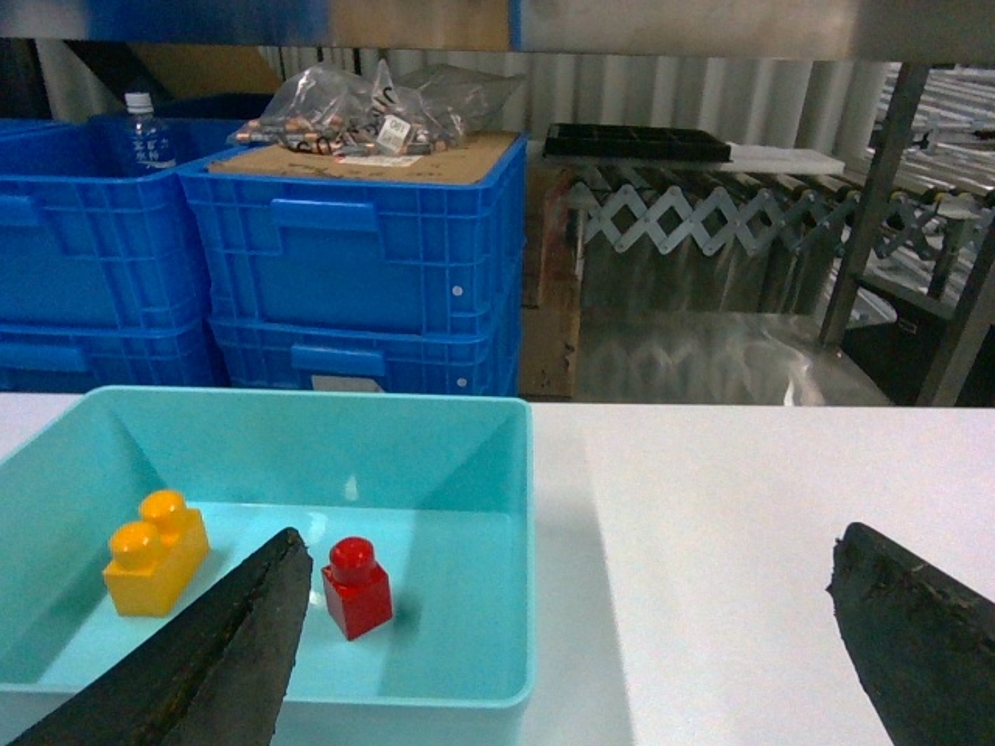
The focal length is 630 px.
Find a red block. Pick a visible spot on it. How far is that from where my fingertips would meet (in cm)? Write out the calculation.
Where the fingertips would meet: pixel (561, 530), depth ≈ 10.1 cm
Red block: pixel (358, 583), depth ≈ 36.8 cm
Ahead = object depth − fingertip depth = 36.8 − 10.1 = 26.7 cm
Right of the fingertips ≈ -9.6 cm
Down from the fingertips ≈ 9.2 cm
Total distance = √(ahead² + right² + down²) = √(26.7² + (-9.6)² + 9.2²) = 29.8 cm
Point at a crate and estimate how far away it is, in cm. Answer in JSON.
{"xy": [423, 474], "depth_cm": 47.2}
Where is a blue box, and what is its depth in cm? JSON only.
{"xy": [101, 244], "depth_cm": 61.5}
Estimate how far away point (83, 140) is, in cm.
91.2
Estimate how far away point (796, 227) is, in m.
1.54
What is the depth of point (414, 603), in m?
0.41
